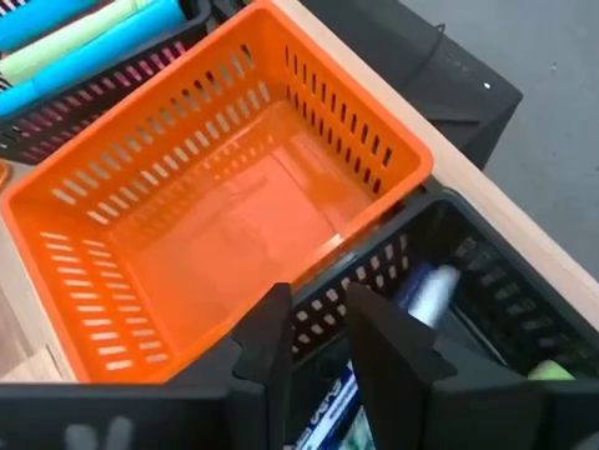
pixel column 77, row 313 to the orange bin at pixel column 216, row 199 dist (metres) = 0.087
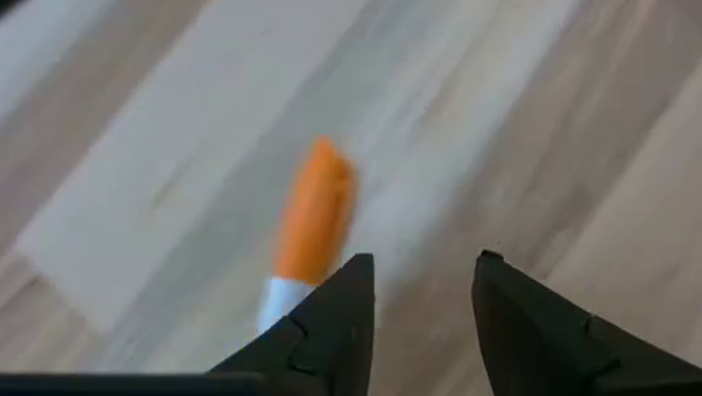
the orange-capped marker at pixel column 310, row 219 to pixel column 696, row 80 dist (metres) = 0.111
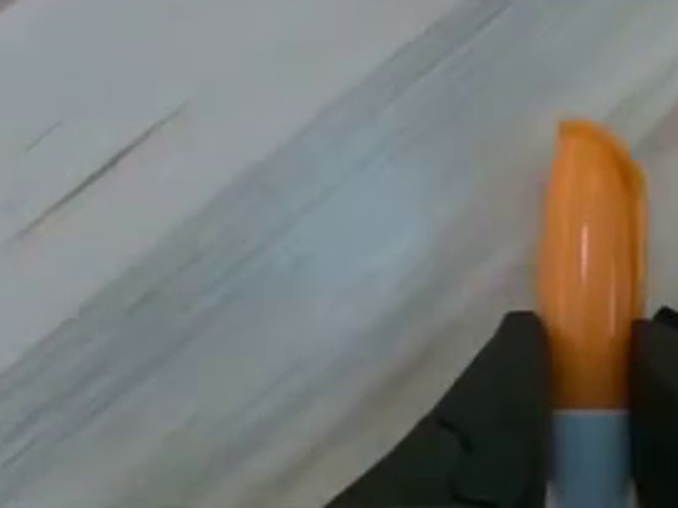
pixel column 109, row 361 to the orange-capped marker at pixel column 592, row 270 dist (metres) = 0.065
